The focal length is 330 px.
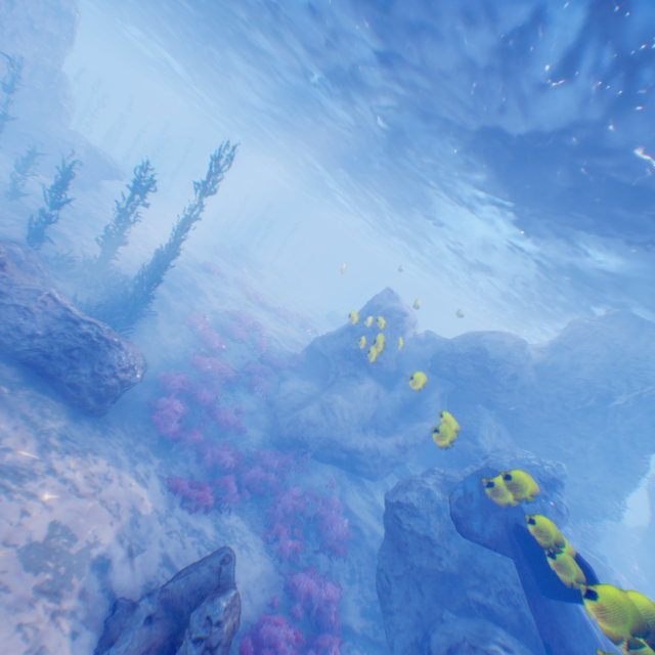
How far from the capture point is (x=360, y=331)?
1691 centimetres

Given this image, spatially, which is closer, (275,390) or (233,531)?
(233,531)

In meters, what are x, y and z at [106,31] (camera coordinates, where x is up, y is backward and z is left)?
(35.25, -38.97, 26.24)

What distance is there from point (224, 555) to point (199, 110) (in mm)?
56941

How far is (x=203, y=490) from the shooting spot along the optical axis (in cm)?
1041

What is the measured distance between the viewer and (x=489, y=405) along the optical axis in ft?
52.0

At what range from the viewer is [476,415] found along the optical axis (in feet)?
51.3

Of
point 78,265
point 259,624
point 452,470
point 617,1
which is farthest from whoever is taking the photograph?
point 78,265

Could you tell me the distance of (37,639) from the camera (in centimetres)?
447

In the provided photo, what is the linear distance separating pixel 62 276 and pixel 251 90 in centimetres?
1893

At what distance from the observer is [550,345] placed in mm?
16828

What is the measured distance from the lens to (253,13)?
13953 mm

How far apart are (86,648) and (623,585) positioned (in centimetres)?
3229

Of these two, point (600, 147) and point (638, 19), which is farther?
point (600, 147)

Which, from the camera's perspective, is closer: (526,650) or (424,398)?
(526,650)

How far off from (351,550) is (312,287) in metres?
56.6

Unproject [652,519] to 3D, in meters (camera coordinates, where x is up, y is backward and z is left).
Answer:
(-14.55, -24.83, -24.63)

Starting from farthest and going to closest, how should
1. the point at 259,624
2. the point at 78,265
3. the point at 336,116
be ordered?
1. the point at 336,116
2. the point at 78,265
3. the point at 259,624

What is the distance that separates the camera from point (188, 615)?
5.33 metres

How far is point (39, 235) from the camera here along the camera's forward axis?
41.4 feet

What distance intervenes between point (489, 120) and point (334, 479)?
1418 centimetres

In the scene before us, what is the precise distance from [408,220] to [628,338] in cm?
1692

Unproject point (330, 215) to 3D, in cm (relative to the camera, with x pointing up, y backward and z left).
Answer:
(2001, -5847, -46)
